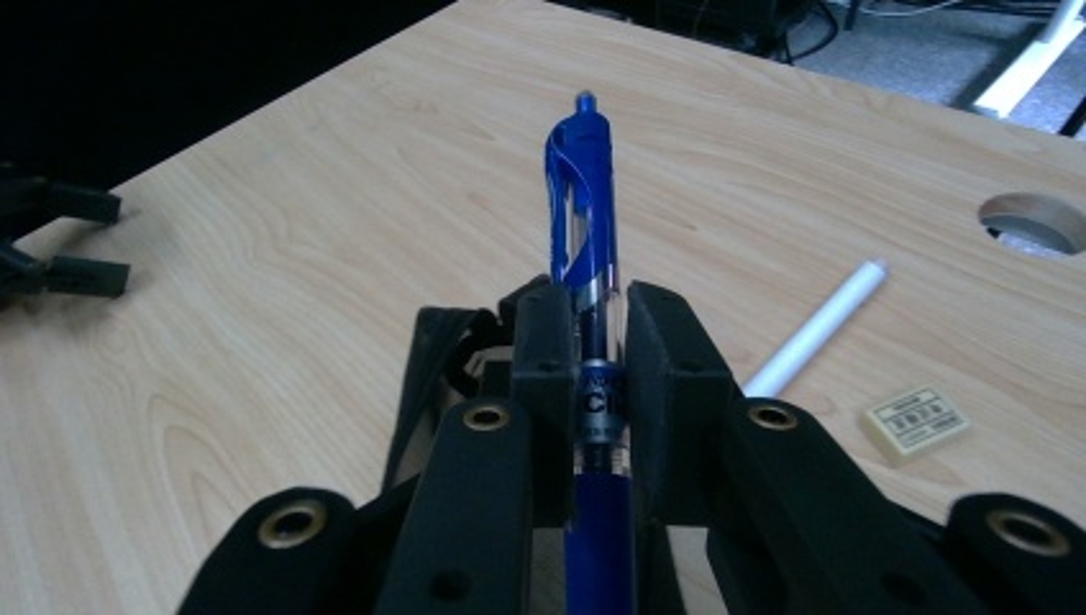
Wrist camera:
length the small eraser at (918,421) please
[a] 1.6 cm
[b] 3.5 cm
b
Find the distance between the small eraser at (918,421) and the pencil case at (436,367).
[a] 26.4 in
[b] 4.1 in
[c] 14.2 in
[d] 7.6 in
d
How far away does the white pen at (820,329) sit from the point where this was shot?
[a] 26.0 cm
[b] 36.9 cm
a
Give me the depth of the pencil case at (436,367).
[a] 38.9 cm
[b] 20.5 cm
b
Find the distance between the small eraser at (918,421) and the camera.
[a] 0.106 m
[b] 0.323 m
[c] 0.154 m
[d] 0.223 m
d
